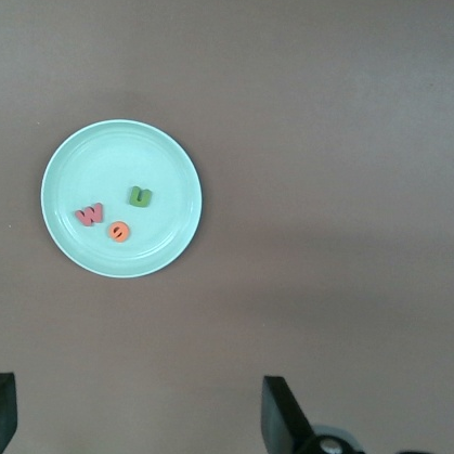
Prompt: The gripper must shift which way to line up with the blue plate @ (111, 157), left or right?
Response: For the blue plate @ (111, 157), it's left.

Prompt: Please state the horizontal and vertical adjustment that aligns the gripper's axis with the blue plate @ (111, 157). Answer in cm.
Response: You'd move 6.0 cm left and 11.1 cm up.

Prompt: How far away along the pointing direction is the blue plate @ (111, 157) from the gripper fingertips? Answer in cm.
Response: About 37.8 cm, forward only.

